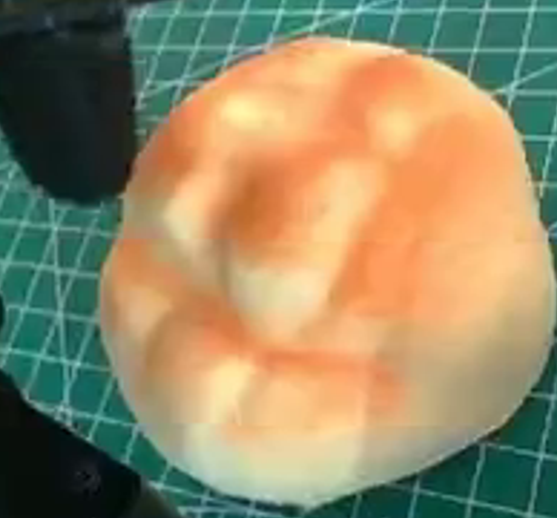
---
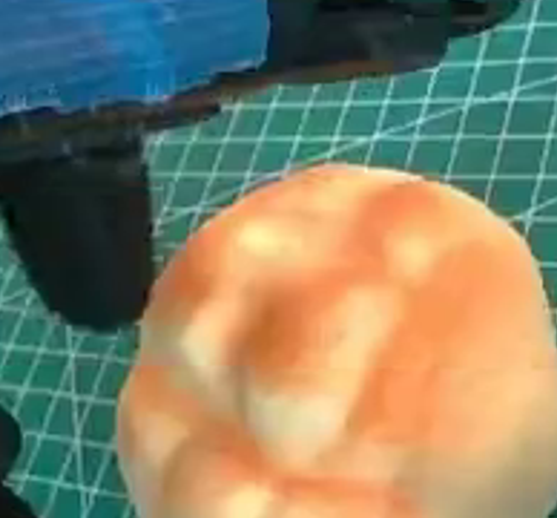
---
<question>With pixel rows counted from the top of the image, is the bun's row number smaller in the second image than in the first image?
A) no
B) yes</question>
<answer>A</answer>
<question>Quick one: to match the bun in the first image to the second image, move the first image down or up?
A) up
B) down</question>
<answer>B</answer>
